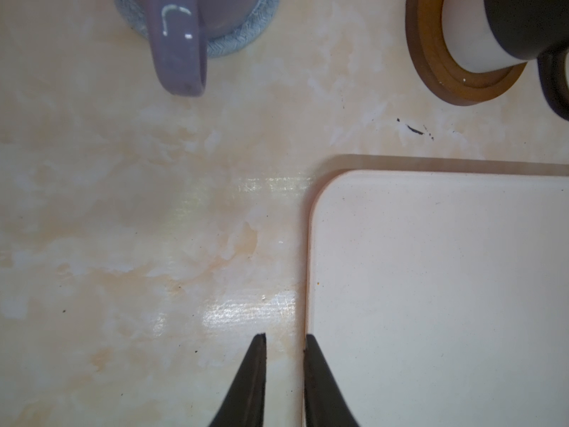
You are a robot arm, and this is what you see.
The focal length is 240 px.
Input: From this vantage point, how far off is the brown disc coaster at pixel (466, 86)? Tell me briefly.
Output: Approximately 178mm.
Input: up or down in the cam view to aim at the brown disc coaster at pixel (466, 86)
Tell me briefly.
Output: In the picture, up.
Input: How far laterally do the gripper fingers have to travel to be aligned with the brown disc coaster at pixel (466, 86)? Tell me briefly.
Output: From here, 138mm to the right.
